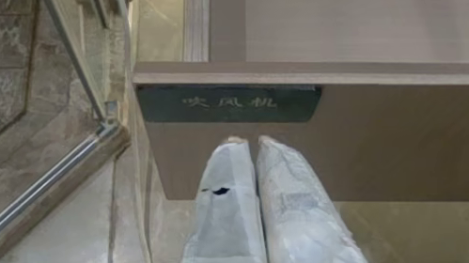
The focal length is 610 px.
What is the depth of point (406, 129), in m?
0.35
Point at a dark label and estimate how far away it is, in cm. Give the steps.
Location: (171, 101)
Edge pixels: (140, 103), (318, 103)
Apparent size = 318 - 140 = 178 px
Actual size ≈ 9.1 cm
Distance from the camera = focal length · actual size / apparent size = 610 · 9.1 / 178 = 31.2 cm
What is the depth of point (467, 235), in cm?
71.7
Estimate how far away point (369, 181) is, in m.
0.43
